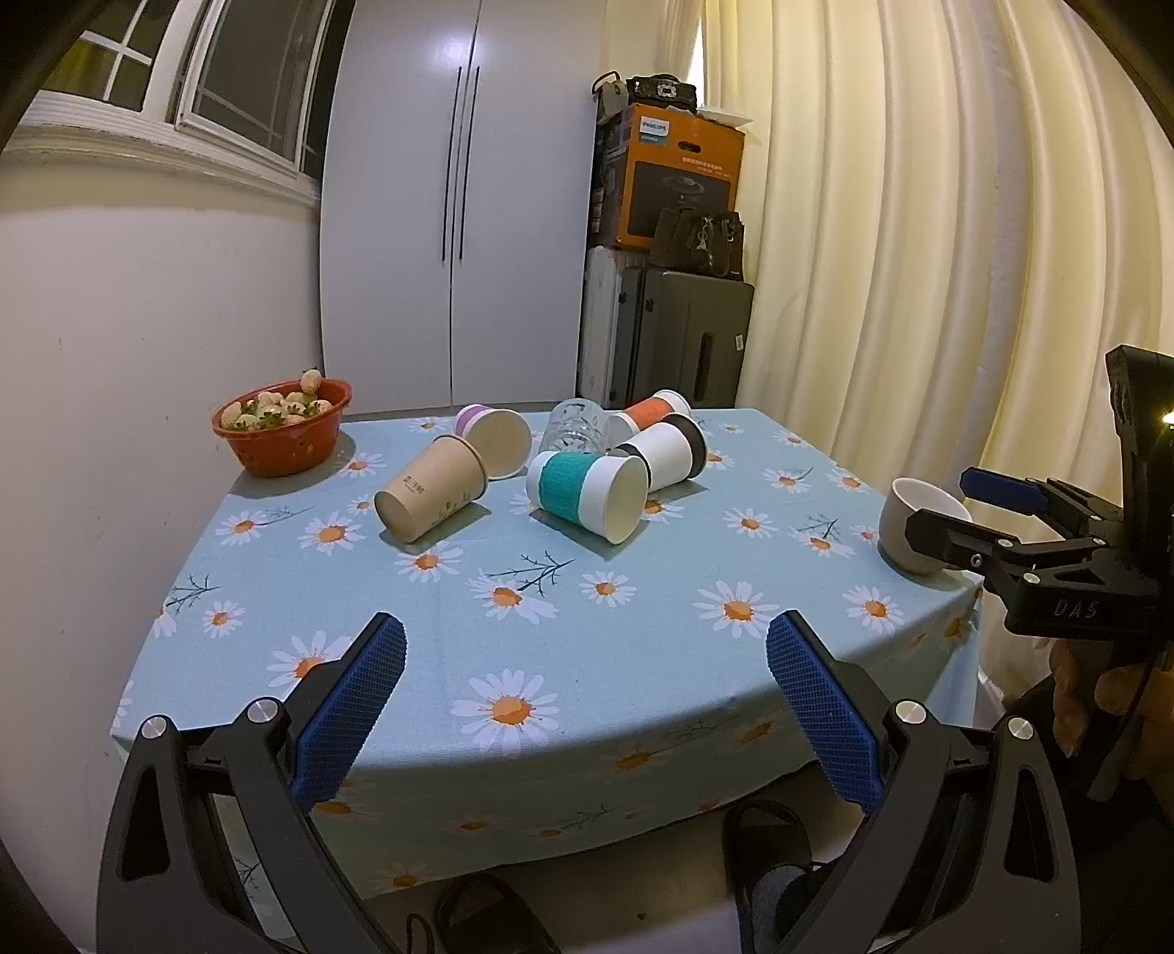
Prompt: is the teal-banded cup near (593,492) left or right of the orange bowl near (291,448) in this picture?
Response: Right.

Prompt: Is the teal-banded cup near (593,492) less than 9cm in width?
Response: Yes.

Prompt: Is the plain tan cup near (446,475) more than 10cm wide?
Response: No.

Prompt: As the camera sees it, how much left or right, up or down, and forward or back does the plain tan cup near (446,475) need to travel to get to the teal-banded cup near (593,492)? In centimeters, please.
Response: 12.3cm right, 1.4cm down and 0.9cm back.

